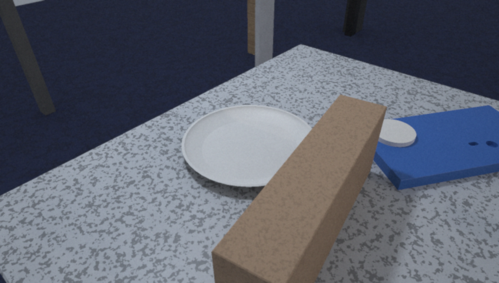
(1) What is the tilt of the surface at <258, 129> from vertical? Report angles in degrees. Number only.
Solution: 90
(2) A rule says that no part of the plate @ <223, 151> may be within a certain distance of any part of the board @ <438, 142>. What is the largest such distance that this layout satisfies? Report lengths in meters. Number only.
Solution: 0.06
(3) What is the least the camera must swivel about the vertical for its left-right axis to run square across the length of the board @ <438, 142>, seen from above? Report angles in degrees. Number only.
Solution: 77
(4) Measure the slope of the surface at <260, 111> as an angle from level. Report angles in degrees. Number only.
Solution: 31
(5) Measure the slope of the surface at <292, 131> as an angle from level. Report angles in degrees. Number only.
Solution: 21
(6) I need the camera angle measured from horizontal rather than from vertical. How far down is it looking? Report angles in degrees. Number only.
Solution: 36
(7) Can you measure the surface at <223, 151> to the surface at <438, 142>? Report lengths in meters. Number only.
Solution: 0.28
